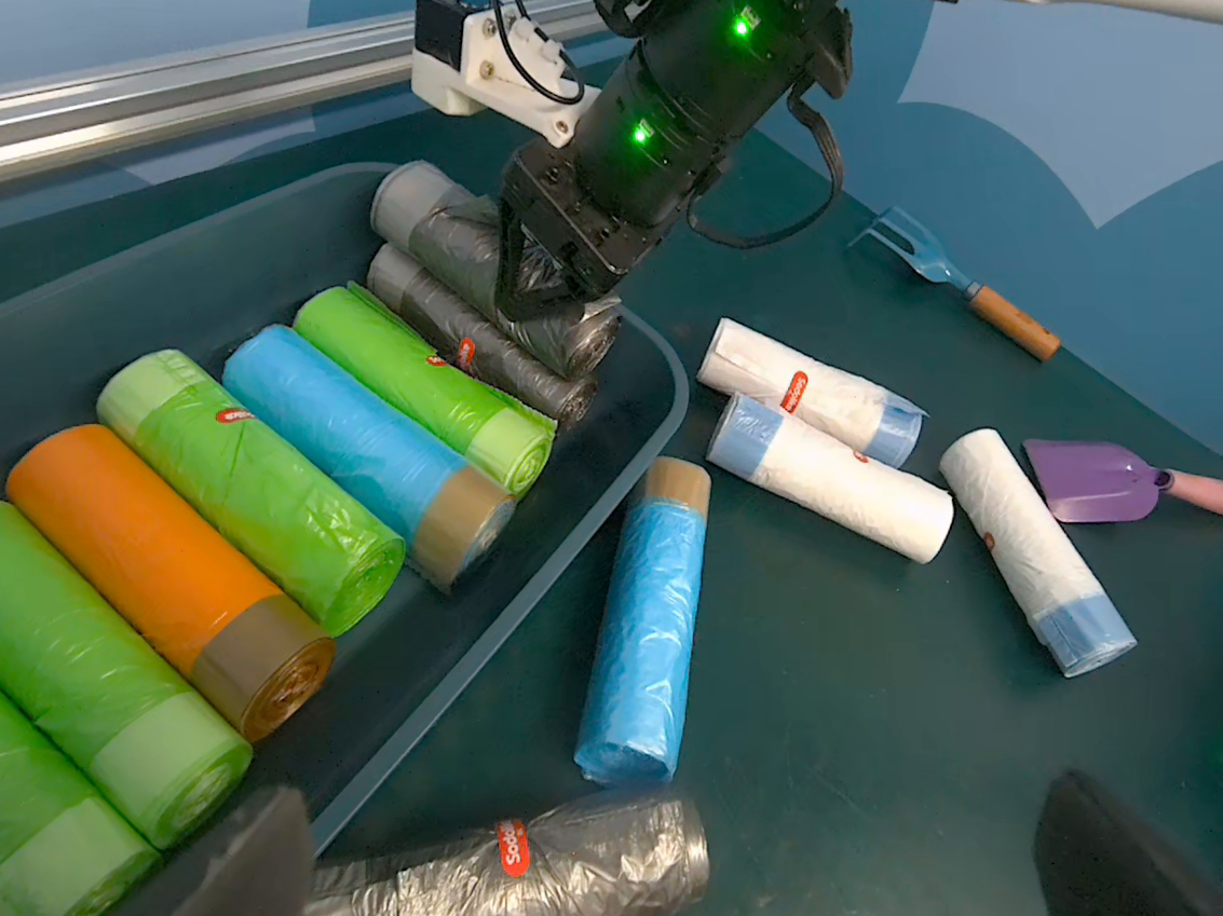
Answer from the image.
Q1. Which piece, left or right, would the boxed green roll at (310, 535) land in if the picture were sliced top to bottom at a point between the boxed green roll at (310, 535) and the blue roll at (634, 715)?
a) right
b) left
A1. b

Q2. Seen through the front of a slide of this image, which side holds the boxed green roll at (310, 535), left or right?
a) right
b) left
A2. b

